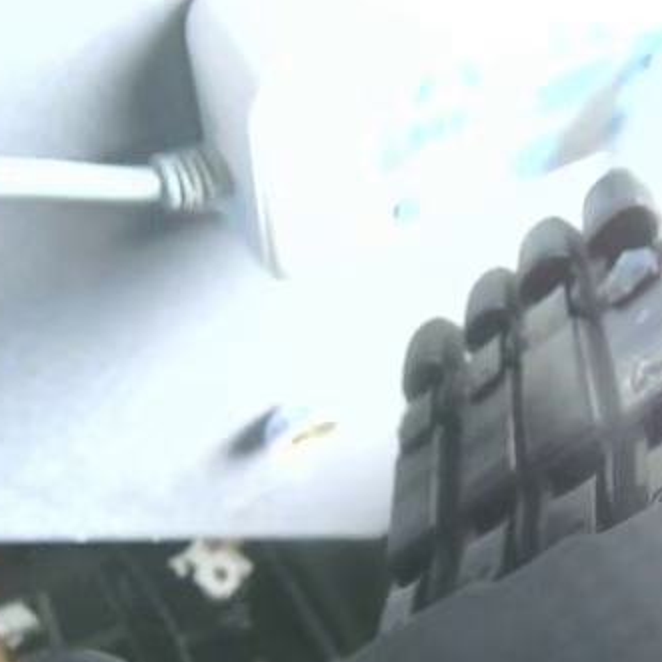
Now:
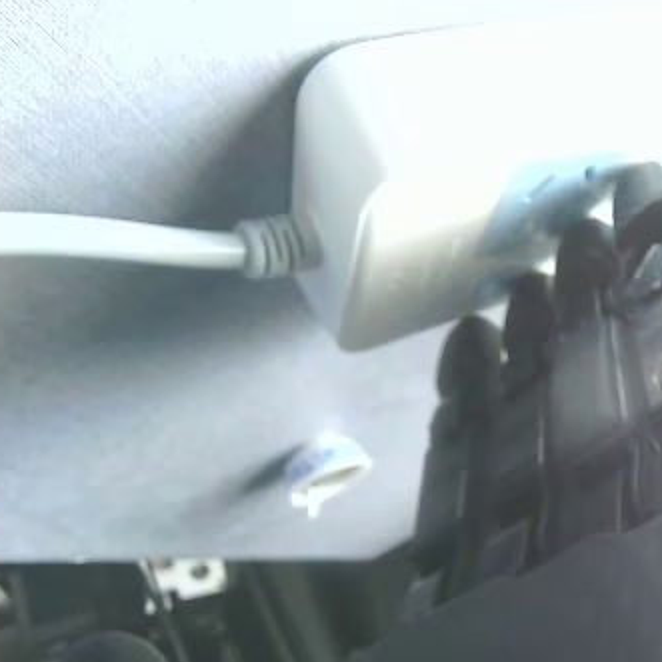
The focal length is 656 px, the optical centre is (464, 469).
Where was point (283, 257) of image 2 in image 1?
[196, 186]
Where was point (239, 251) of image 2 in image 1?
[154, 183]
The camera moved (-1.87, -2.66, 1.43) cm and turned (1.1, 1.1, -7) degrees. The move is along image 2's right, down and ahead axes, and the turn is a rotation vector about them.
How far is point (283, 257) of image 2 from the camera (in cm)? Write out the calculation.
Same point in image 1: (196, 186)
Lens distortion: small
Corrected for the turn = (196, 186) rotated by (-1.1, -1.1, 7) degrees = (219, 168)
Disparity in y = 168 - 257 = -89 px
Pixels from centre = 168 - 469 = -301 px
Depth = (focal length * move down - pixels from centre * move ahead) / disparity = (656 * (-2.66) - (-301) * 1.43) / (-89) = (-1744.96 - (-430.43)) / (-89) = -1314.53 / (-89) = 14.8 cm
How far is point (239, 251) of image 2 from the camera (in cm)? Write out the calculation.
Same point in image 1: (154, 183)
Lens distortion: small
Corrected for the turn = (154, 183) rotated by (-1.1, -1.1, 7) degrees = (178, 159)
Disparity in y = 159 - 251 = -92 px
Pixels from centre = 159 - 469 = -310 px
Depth = (focal length * move down - pixels from centre * move ahead) / disparity = (656 * (-2.66) - (-310) * 1.43) / (-92) = (-1744.96 - (-443.3)) / (-92) = -1301.66 / (-92) = 14.1 cm
